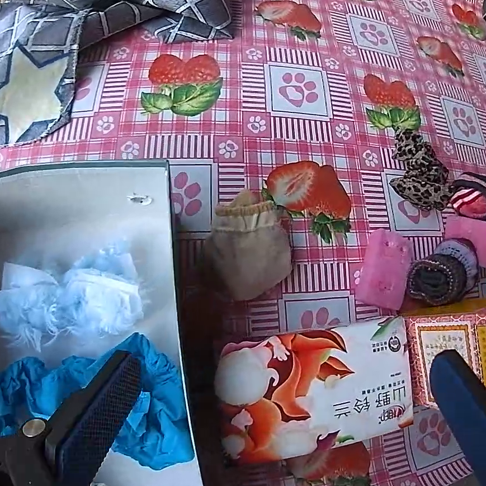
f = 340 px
left or right: which way does the beige pouch go to reach the star?
Answer:
Left
Left or right: which way does the beige pouch travel to reach the blue cloth at [155, 435] in this shot?
Answer:
Left
Is the measured width of the beige pouch below 30 mm?
Answer:
No
For reaching the star, does the blue cloth at [155, 435] go up or down in the picture?
Answer:
Up
